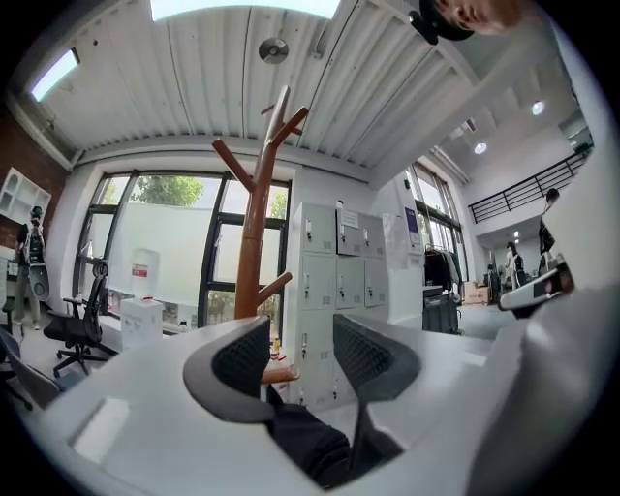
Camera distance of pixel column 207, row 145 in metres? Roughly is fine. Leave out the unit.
1.4
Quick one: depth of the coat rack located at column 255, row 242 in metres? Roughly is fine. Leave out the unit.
0.2
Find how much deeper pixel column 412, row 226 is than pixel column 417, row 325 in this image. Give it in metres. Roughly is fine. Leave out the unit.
1.1
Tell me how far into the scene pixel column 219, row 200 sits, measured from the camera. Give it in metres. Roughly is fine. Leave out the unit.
1.7
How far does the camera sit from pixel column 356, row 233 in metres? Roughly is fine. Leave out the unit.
1.3
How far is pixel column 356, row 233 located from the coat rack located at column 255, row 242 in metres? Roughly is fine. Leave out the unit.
1.3
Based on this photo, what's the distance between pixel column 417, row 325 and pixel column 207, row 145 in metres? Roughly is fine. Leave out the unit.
3.3
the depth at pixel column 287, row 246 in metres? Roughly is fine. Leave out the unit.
1.9
